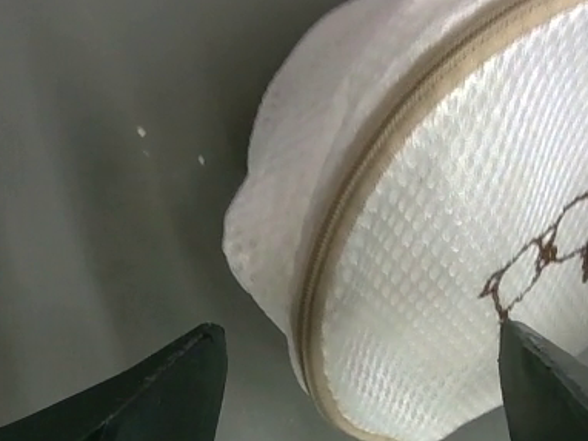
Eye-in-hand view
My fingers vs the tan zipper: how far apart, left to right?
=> right: 3.3 cm
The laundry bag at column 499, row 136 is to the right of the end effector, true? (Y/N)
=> Y
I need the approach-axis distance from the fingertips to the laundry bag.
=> 2.8 cm
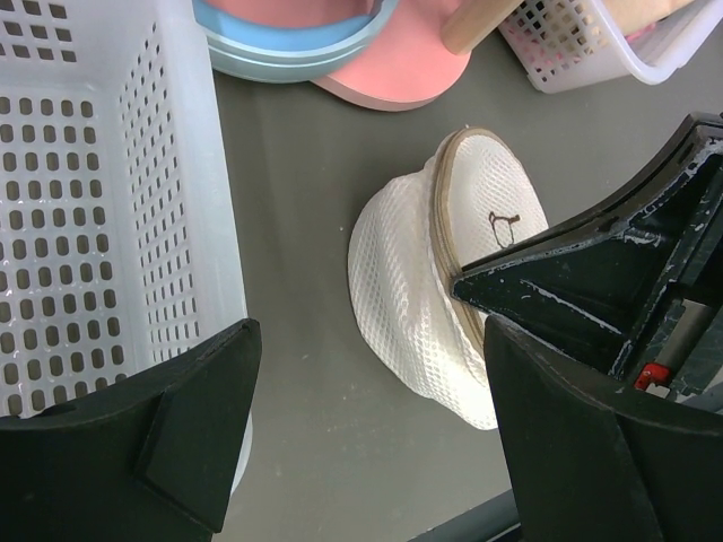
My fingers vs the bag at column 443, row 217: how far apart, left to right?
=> right: 3.9 cm
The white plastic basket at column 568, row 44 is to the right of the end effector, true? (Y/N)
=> Y
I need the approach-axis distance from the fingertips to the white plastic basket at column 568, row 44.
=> 29.6 cm
